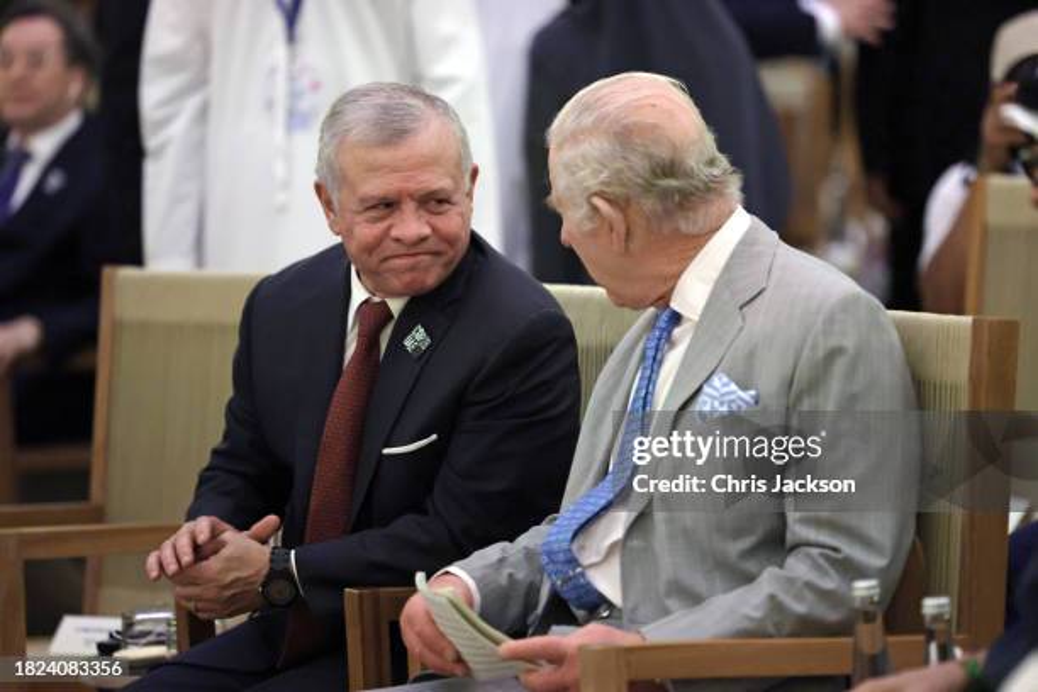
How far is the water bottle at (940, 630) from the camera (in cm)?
623.0
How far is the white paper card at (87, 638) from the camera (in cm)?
948.4
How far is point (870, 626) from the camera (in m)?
6.223
